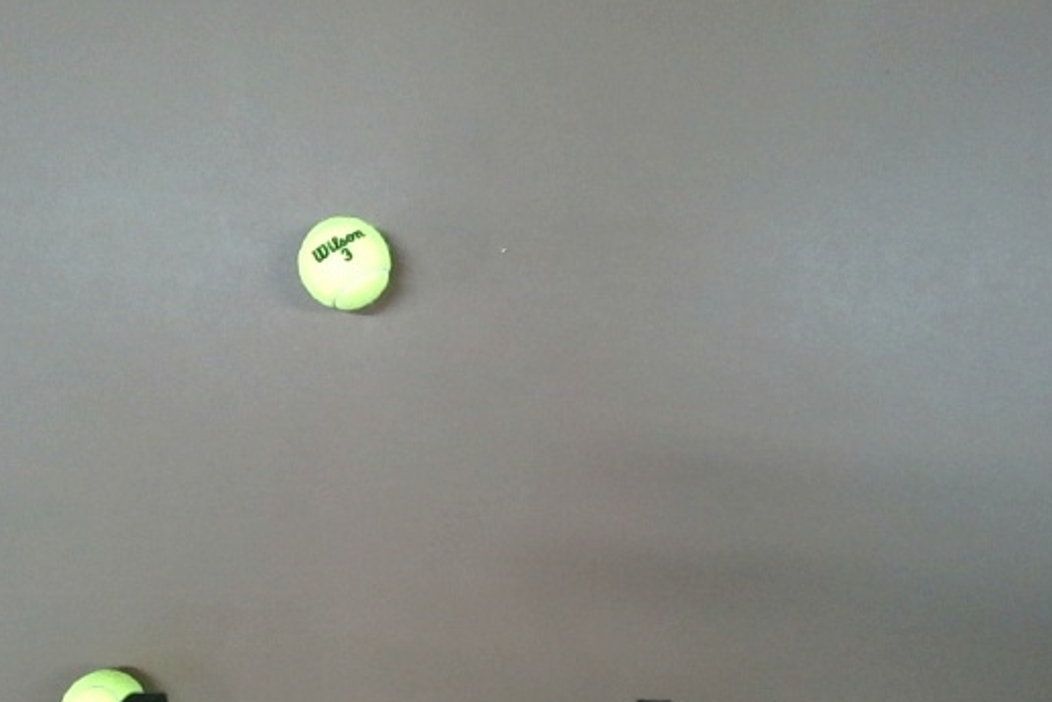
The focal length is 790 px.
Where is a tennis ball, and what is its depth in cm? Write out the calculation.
Position in the image: (344, 259)
Opposite edges: (343, 218), (343, 310)
Apparent size = 310 - 218 = 92 px
True size: about 6.7 cm
Depth = focal length * true size / apparent size = 790 * 6.7 / 92 = 57.5 cm
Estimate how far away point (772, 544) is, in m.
0.656
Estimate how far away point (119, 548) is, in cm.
66.7
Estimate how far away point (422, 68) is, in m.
0.609
